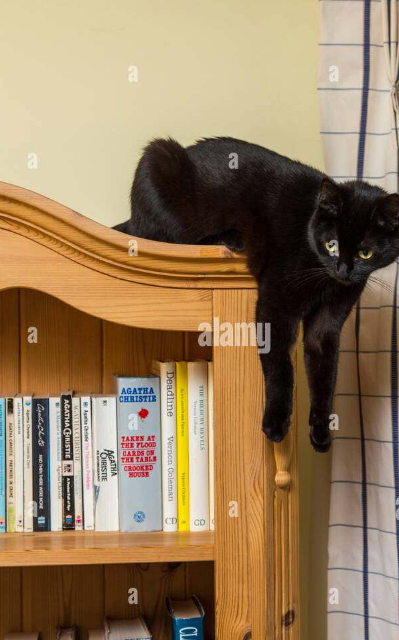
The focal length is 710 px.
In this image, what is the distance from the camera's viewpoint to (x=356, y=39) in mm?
1258

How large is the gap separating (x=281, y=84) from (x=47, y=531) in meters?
0.88

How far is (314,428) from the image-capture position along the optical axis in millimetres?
921

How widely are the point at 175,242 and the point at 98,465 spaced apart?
0.35 metres

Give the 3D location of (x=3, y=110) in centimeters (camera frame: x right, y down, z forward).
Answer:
(-34, -36, 128)

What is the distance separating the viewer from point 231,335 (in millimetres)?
915

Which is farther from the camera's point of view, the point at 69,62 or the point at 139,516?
the point at 69,62

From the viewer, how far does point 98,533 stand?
1021 mm

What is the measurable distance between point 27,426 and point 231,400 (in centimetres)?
33

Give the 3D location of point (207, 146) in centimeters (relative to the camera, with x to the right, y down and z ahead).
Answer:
(1, -25, 104)

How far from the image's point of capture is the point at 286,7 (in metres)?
1.32

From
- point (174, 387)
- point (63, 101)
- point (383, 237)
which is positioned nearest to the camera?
point (383, 237)

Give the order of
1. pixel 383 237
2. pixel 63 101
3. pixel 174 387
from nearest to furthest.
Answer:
pixel 383 237, pixel 174 387, pixel 63 101

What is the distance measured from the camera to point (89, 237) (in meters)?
0.89

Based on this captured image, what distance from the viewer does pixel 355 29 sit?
4.13 feet

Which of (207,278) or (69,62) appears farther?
(69,62)

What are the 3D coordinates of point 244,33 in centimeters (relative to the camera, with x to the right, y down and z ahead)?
(8, -52, 131)

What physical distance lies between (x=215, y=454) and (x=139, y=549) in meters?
0.16

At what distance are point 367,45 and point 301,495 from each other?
2.68 feet

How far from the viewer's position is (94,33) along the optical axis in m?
1.29

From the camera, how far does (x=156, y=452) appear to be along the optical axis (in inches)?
40.6

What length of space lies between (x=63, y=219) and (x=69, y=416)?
318 mm

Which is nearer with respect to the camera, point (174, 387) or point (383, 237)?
point (383, 237)
